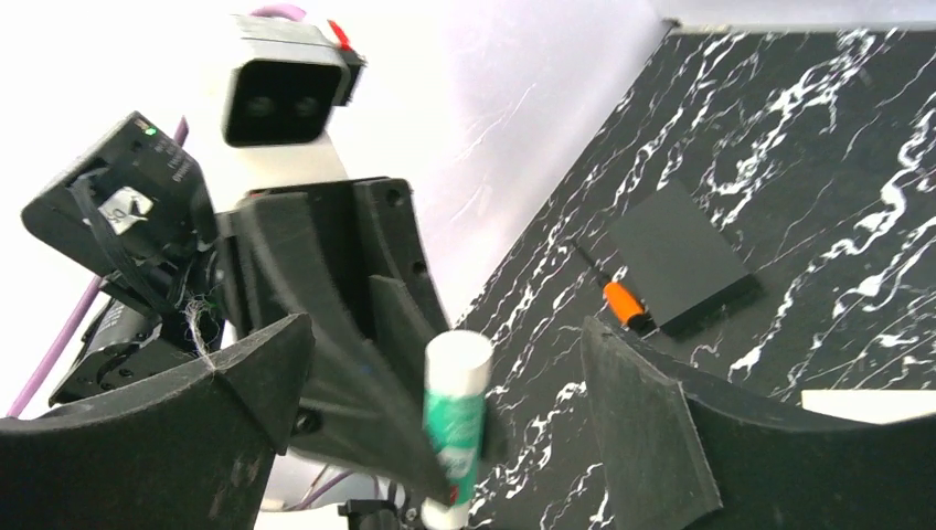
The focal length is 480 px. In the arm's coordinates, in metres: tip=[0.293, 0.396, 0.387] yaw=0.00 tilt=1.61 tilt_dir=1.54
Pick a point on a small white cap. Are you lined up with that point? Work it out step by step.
Small white cap: pixel (459, 350)
Spot straight below the gripper: (453, 331)
Offset right in the picture ~ 0.000 m
Offset up in the picture ~ -0.006 m
Picture right, in the arm's axes = (cos(yaw), sin(yaw)) = (cos(0.00), sin(0.00)) = (1.000, 0.000)
Picture up, in the arm's axes = (-sin(yaw), cos(yaw)) = (0.000, 1.000)
Move = offset right * picture right + offset up * picture up = 0.000 * (1.000, 0.000) + (-0.006) * (0.000, 1.000) = (0.000, -0.006) m
Goal = tip + move = (0.293, 0.396) + (0.000, -0.006) = (0.293, 0.390) m
Distance to move = sqrt(0.000**2 + (-0.006)**2) = 0.006 m
Lined up (within 0.02 m)? 0.006 < 0.02, so yes
